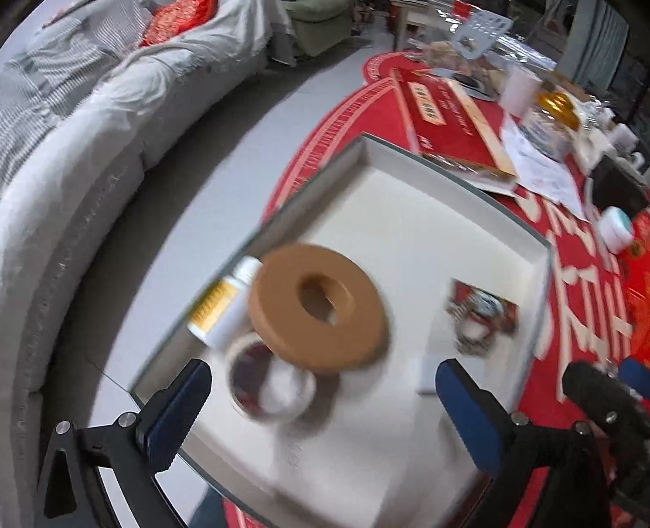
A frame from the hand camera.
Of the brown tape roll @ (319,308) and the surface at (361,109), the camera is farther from the surface at (361,109).
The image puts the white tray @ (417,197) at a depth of 0.237 meters.
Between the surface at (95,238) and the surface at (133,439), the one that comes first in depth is the surface at (133,439).
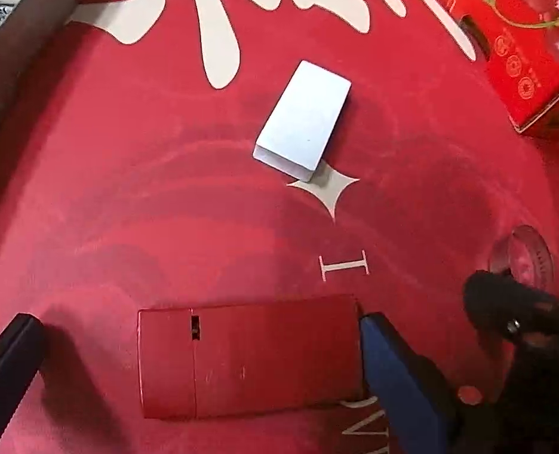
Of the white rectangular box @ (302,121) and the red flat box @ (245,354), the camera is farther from the white rectangular box.
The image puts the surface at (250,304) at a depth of 0.117 meters.
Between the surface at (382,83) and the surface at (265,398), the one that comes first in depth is the surface at (265,398).
